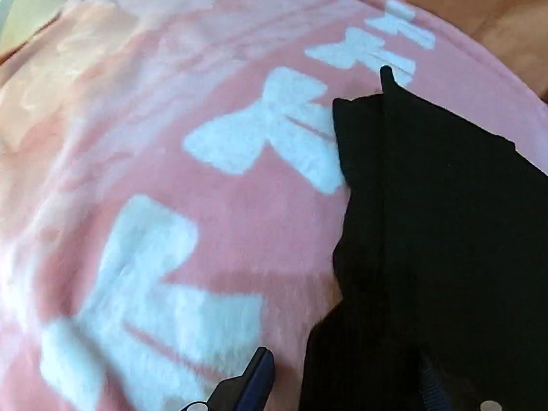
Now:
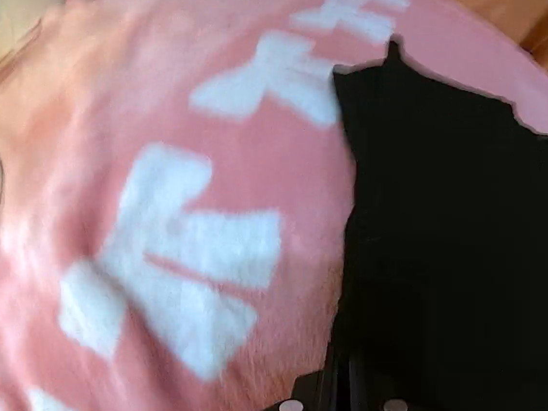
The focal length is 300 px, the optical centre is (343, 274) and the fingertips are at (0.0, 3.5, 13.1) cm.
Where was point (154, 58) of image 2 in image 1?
[156, 86]
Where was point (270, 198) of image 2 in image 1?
[256, 278]
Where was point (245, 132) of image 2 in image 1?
[237, 193]
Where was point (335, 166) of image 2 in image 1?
[328, 240]
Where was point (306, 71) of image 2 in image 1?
[314, 122]
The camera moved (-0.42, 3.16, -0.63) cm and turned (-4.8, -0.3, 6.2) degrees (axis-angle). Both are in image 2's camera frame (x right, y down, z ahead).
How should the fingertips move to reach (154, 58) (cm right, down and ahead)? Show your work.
Same point in image 1: (156, 86)
Lens distortion: too large to triangulate
Estimated depth ≈ 14.3 cm
Right of the camera ≈ -13.8 cm
Down from the camera ≈ -15.8 cm
From the fingertips = (right, down, depth) − fingertips = (-13.8, -15.8, 14.3) − (0.0, 3.5, 13.1) = (-13.8, -19.3, 1.2) cm
Is that point where the fingertips would close? no
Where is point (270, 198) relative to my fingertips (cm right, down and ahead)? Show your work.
Same point in image 1: (256, 278)
Lens distortion: small
Without the rotation = (256, 278) rotated by (4.8, 0.3, -6.2) degrees = (257, 262)
Disparity in y = 262 − 198 = 64 px
Pixels from centre = 262 − 274 = -12 px
Depth = (focal length × move down − pixels from centre × move ahead) / disparity = (300 × 3.16 − (-12) × (-0.63)) / 64 = (948 − 7.56) / 64 = 940.44 / 64 = 14.7 cm
Right of the camera = (x − centre x) × depth / focal length = (270 − 343) × 14.7 / 300 = -3.6 cm
Down from the camera = (y − centre y) × depth / focal length = (198 − 274) × 14.7 / 300 = -3.7 cm
From the fingertips = (right, down, depth) − fingertips = (-3.6, -3.7, 14.7) − (0.0, 3.5, 13.1) = (-3.6, -7.2, 1.6) cm
Is that point where the fingertips would close? no
